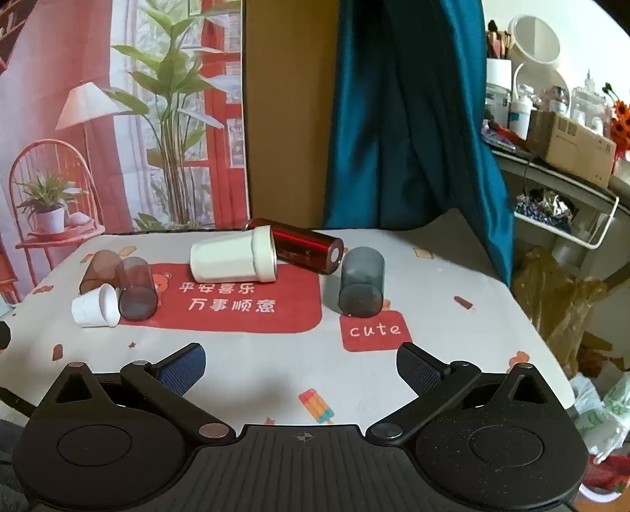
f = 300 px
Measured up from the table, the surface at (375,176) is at 5.0 inches.
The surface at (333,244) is 2.1 inches above the table.
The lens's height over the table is 10.9 inches.
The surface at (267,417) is 0.0 inches above the table.
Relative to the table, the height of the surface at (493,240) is 3.4 inches.
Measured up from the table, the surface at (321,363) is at 0.0 inches.
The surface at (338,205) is 2.0 inches above the table.
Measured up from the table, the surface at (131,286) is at 2.4 inches.
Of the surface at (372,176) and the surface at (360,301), the surface at (372,176) is higher.
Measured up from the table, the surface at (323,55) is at 15.4 inches.
